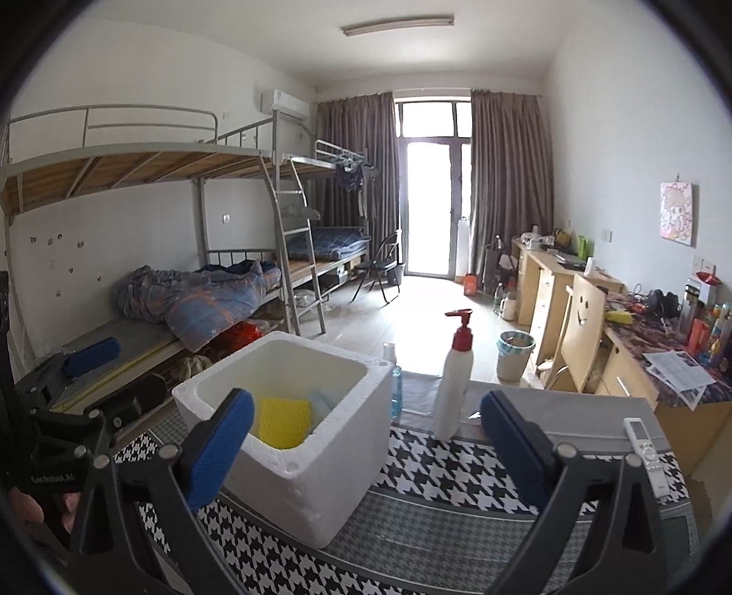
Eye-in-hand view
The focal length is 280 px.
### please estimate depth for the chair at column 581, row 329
The chair at column 581, row 329 sits about 93 centimeters away.

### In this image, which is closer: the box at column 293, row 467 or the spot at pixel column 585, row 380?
The box at column 293, row 467 is nearer.

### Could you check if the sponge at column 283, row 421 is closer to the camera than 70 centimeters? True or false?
true

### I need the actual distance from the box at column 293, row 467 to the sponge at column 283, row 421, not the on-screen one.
roughly 15 centimeters

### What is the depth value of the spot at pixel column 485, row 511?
The spot at pixel column 485, row 511 sits about 26 centimeters away.

